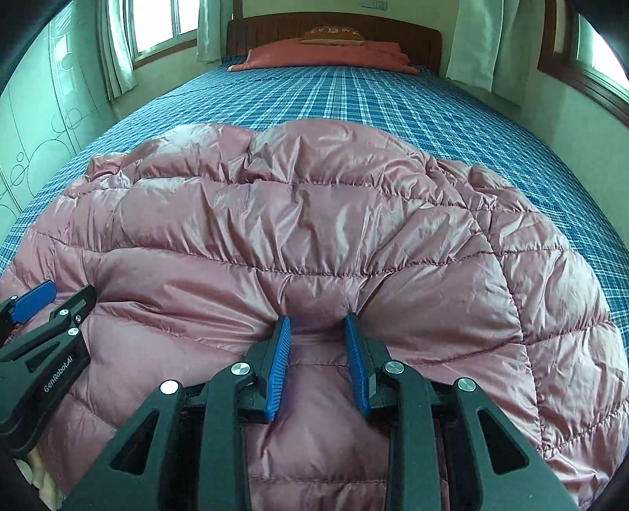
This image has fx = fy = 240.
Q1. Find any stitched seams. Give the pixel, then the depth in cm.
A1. (299, 271), 13 centimeters

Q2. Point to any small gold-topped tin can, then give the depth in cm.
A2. Not in view

